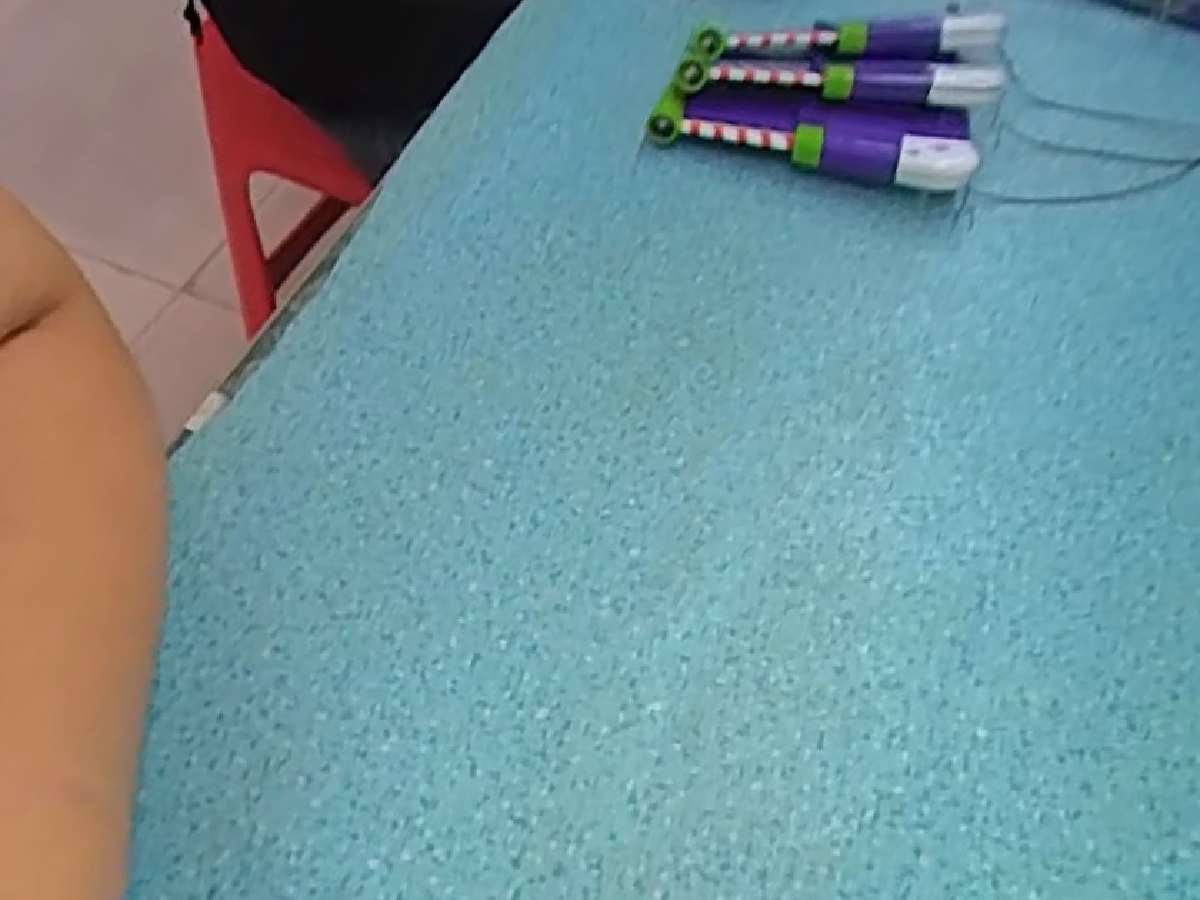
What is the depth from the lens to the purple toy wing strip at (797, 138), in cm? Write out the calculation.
Edges: (649, 114), (979, 158)
True size across the view ≈ 12.6 cm
Size in pixels = √((979 - 649)² + (158 - 114)²) = 333 px
Focal length ≈ 1080 px
Depth = focal length × true size / size in pixels = 1080 × 12.6 / 333 = 40.9 cm
